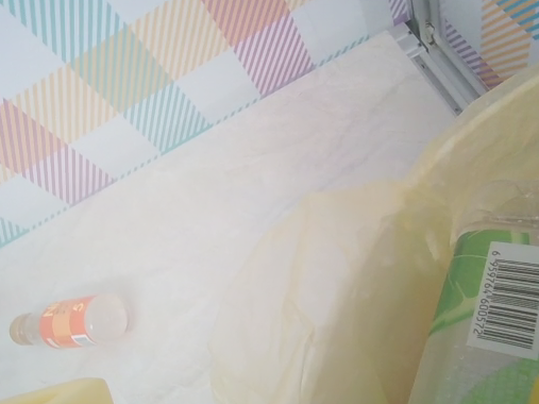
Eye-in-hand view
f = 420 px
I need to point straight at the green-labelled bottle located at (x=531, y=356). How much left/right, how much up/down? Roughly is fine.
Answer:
Move 5 cm right and 0 cm up to align with the green-labelled bottle located at (x=531, y=356).
